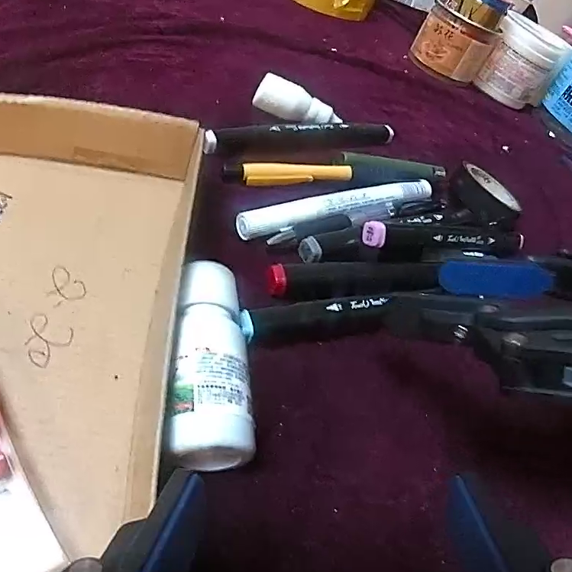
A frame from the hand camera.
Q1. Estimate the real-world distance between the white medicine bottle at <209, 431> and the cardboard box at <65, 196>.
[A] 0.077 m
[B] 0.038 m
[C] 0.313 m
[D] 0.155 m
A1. [D] 0.155 m

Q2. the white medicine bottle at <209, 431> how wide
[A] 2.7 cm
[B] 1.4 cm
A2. [A] 2.7 cm

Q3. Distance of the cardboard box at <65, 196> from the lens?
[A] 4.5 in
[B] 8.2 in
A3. [B] 8.2 in

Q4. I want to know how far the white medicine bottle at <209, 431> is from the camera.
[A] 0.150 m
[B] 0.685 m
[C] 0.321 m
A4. [A] 0.150 m

